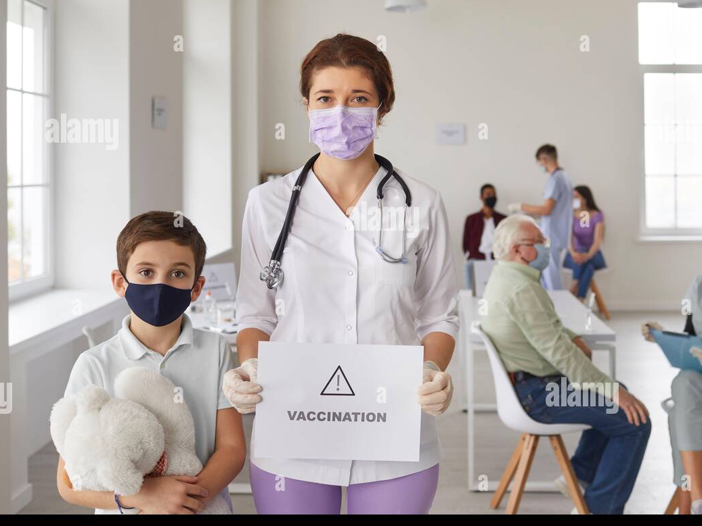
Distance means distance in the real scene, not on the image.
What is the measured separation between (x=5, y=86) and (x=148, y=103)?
2340 millimetres

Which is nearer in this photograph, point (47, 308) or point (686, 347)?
point (686, 347)

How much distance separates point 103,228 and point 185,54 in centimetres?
379

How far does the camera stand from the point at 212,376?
1.63 meters

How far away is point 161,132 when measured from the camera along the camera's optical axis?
583cm

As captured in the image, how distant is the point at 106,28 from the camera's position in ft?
16.6

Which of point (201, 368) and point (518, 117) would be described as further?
point (518, 117)

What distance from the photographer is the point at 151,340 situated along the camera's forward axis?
5.41 ft

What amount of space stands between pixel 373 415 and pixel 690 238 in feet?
28.8

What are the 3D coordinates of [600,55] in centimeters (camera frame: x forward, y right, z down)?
(915, 301, -250)

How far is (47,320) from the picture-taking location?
4.09 metres

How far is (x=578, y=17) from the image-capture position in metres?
9.12

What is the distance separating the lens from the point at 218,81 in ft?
27.5

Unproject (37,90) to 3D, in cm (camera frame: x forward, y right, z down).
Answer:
(486, -195, -107)

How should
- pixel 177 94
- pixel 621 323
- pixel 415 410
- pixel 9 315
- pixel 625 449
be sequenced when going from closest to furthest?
pixel 415 410
pixel 625 449
pixel 9 315
pixel 177 94
pixel 621 323

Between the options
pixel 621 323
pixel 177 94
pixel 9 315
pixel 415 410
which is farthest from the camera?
pixel 621 323

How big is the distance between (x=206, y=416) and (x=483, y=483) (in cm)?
247

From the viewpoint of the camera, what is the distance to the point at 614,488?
313 centimetres

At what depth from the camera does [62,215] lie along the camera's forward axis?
5.14m

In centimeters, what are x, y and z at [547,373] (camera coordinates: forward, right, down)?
(327, 84, 47)

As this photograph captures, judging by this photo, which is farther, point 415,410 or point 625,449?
point 625,449

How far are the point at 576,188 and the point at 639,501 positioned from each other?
223 inches

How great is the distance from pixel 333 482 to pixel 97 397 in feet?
1.61
